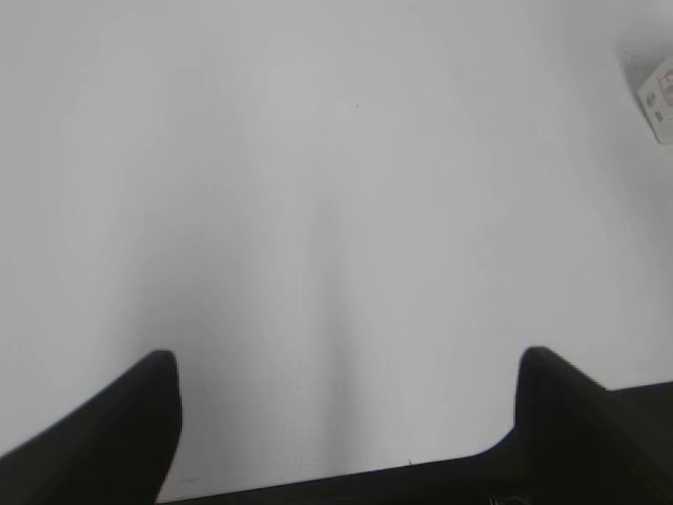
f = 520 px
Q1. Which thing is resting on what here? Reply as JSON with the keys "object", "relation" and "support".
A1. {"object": "small pale item with reddish and dark markings", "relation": "on", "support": "white surface"}

Q2. Work out which of the point @ (660, 97) and pixel (650, 374) is closer to the camera. Format: JSON
A2. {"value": "pixel (650, 374)"}

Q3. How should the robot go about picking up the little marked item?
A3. Move the camera to bring the whole item into view first, then line up the open fingers on either side of it and close them gently.

Q4. Where along the depth axis is pixel (344, 92), counting from the camera, in cm? Format: JSON
A4. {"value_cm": 40.5}

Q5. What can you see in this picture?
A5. There are two dark gripper fingers, a mostly bare white surface, and a small pale object with markings that is cut off by the edge of the view.

Q6. Is it more than 5 centimetres from the camera to pixel (165, 463)? Format: JSON
A6. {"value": true}

